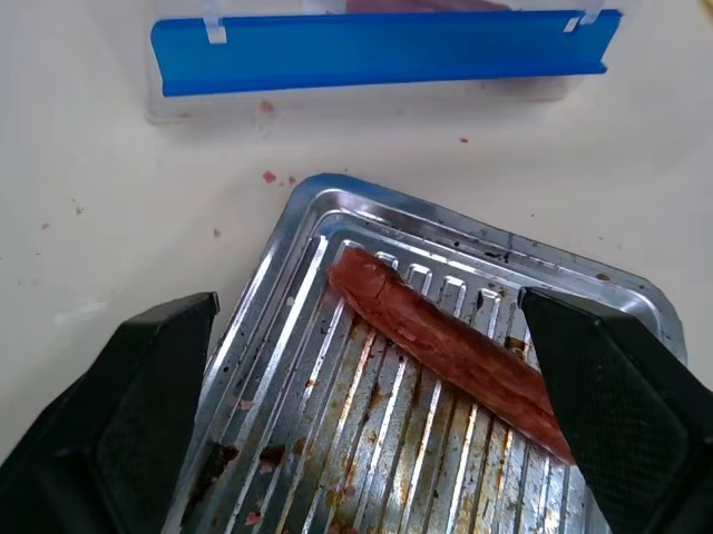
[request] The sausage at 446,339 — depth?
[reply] about 13.7 centimeters
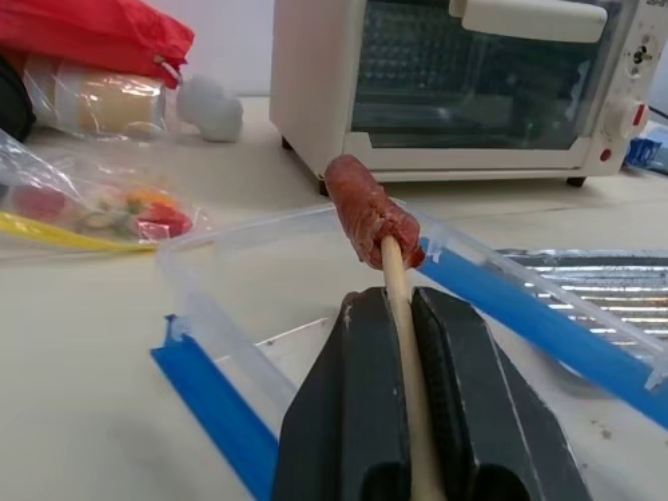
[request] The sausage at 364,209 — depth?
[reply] about 13.4 centimeters
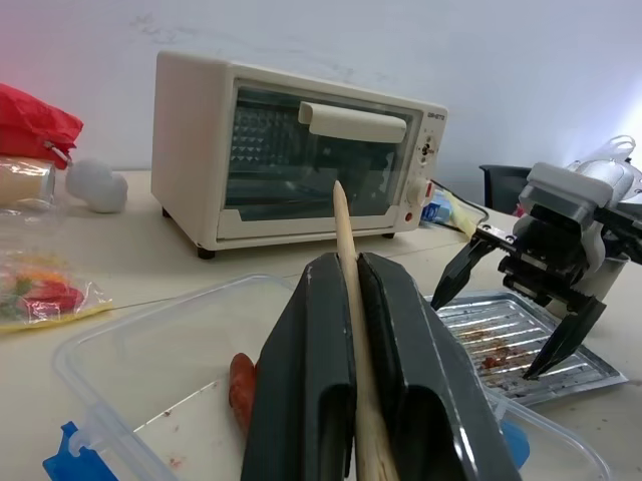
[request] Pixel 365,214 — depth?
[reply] about 52.9 centimeters
